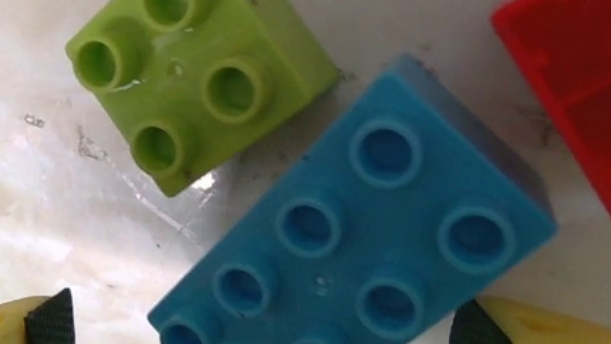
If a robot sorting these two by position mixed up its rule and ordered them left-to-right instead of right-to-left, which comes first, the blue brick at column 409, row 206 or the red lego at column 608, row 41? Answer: the blue brick
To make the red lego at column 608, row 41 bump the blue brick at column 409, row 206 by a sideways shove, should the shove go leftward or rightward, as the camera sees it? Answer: leftward
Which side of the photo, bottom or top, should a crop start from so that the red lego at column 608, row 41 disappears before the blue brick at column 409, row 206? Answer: top
